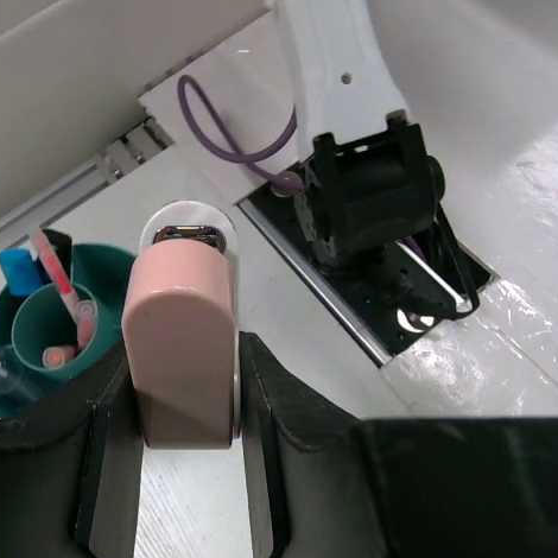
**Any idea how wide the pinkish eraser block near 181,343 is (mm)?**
Approximately 22 millimetres.

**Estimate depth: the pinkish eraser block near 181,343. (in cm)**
Approximately 9.4 centimetres.

